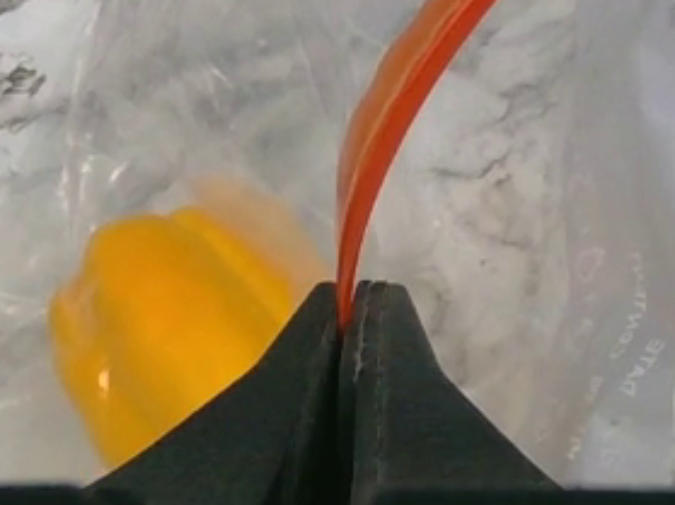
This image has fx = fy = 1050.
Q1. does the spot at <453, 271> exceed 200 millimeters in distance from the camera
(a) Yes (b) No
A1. a

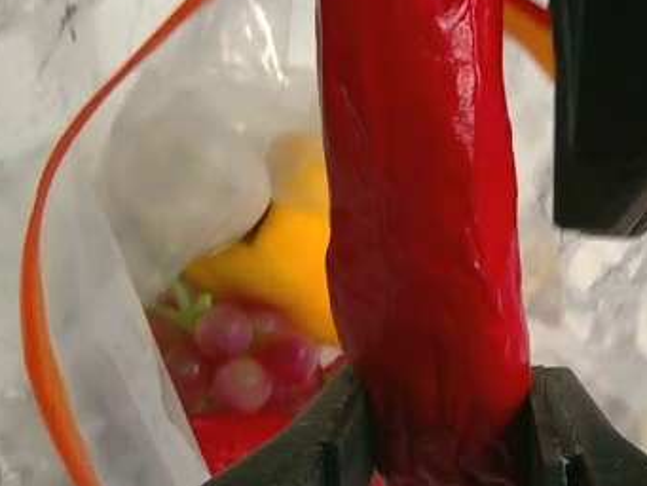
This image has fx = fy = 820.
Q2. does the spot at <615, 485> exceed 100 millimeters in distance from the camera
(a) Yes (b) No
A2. b

